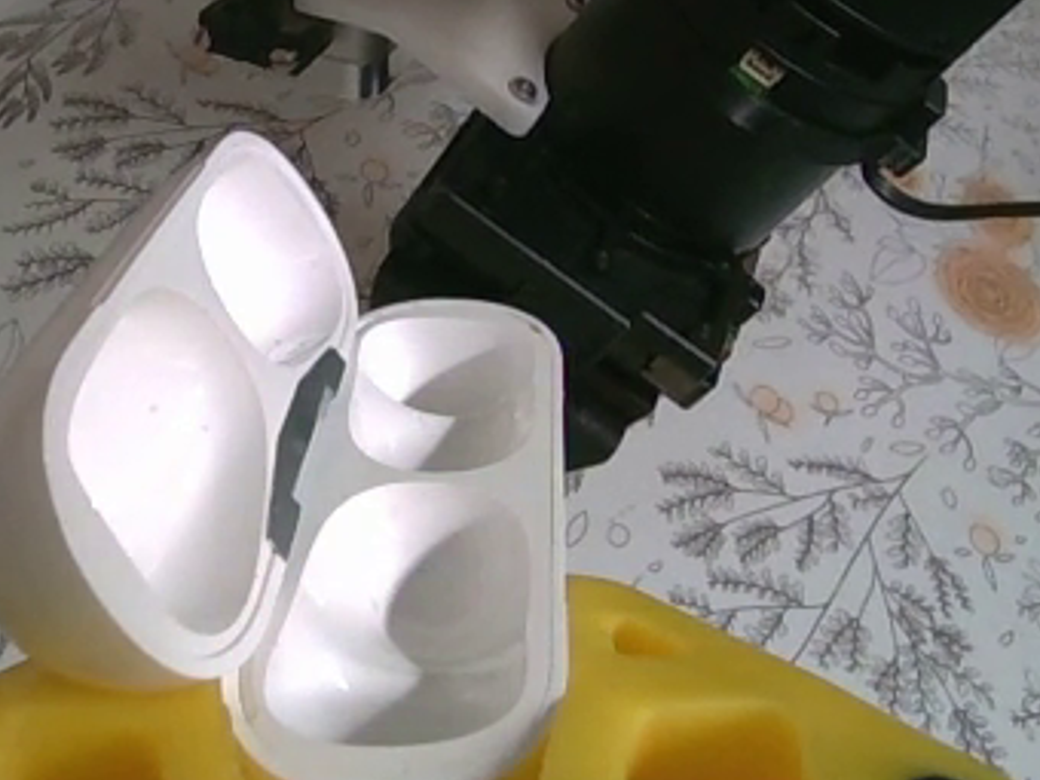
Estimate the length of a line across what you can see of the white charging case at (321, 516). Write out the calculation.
Physical size: about 3.8 cm
Edges: (43, 331), (565, 679)
Size in pixels = sqrt((565 - 43)^2 + (679 - 331)^2) = 627 px
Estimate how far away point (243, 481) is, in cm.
8.2
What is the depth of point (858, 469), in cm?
33.6
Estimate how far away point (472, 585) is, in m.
0.083
